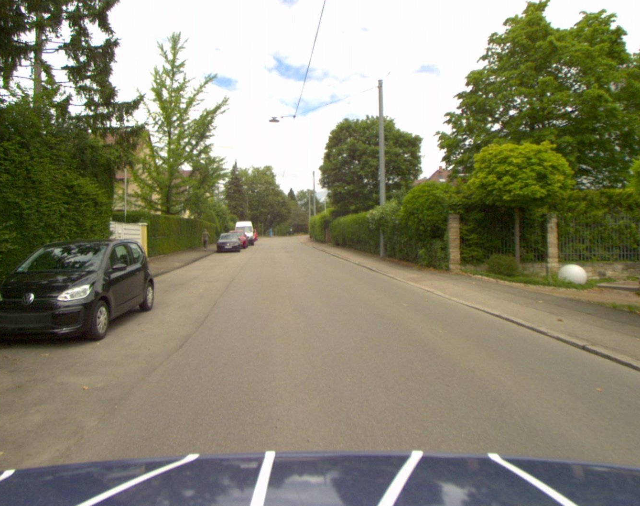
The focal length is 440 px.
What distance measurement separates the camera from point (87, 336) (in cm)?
567

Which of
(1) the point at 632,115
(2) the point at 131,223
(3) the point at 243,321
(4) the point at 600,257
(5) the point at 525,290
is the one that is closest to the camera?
(3) the point at 243,321

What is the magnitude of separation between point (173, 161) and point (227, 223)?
26514 mm

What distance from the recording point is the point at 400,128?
124ft

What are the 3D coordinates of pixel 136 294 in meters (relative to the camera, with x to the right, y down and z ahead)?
(-3.39, 0.77, 7.66)

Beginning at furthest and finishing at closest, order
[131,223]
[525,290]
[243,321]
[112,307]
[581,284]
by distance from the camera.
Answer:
1. [131,223]
2. [581,284]
3. [525,290]
4. [243,321]
5. [112,307]

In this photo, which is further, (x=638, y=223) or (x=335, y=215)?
(x=335, y=215)

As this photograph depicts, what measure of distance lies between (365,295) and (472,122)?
438 inches

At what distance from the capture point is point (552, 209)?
638 inches

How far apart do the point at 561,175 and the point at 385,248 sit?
10233 millimetres

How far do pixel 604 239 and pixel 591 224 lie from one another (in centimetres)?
68

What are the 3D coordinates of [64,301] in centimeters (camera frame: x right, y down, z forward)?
(-355, 66, 567)

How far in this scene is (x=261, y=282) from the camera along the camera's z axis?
13940 millimetres

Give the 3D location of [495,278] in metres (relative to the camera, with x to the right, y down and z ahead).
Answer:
(5.19, 0.72, 13.94)

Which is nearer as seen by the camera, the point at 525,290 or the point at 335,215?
the point at 525,290

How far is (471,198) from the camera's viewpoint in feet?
50.2

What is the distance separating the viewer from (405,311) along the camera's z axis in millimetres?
9042

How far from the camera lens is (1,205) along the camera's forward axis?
879cm

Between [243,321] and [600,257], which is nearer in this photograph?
[243,321]

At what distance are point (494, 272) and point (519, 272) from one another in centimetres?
133

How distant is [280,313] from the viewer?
8588 millimetres

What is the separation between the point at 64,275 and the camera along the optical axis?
7370 millimetres

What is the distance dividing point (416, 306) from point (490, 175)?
6330 millimetres
